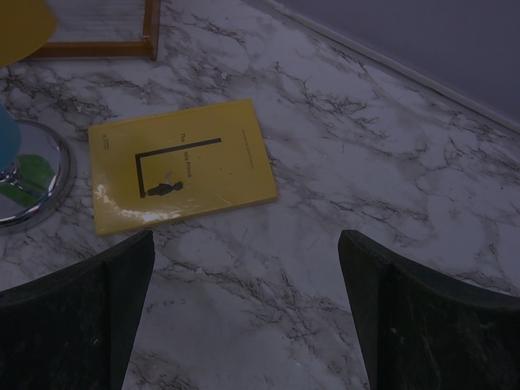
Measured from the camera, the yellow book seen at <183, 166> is 39.5 cm away.
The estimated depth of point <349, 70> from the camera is 48.6 cm.
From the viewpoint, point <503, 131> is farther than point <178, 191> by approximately 7.7 cm.
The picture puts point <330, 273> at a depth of 37.3 cm.
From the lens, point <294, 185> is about 41.1 cm away.
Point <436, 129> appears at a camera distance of 45.6 cm.
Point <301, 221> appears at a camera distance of 39.4 cm.
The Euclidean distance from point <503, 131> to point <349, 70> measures 24.0 cm.
